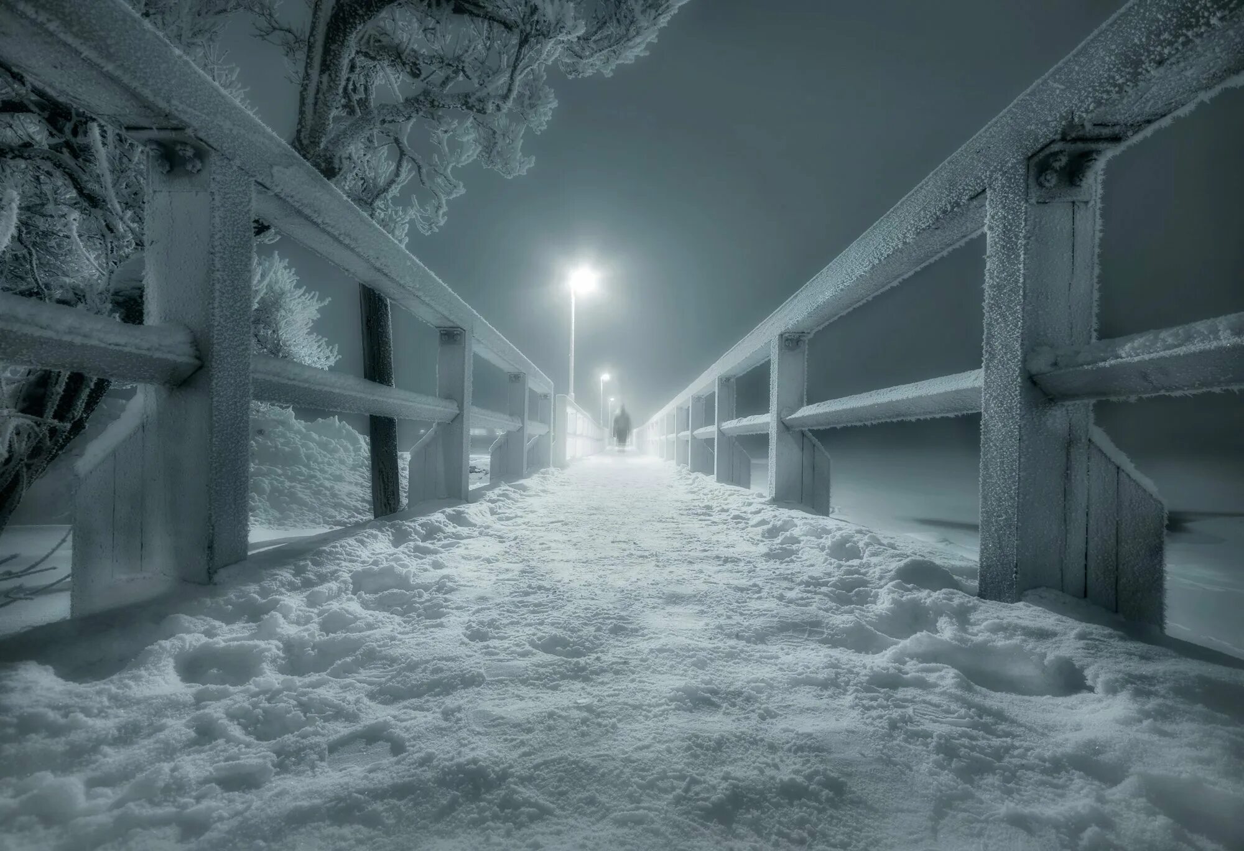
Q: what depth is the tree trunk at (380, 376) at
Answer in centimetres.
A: roughly 369.7cm
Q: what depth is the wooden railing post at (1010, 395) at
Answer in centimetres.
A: roughly 148.7cm
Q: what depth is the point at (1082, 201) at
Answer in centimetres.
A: roughly 147.4cm
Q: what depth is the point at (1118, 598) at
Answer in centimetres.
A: roughly 143.4cm
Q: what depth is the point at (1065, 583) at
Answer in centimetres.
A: roughly 146.9cm
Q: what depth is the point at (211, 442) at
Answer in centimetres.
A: roughly 150.5cm
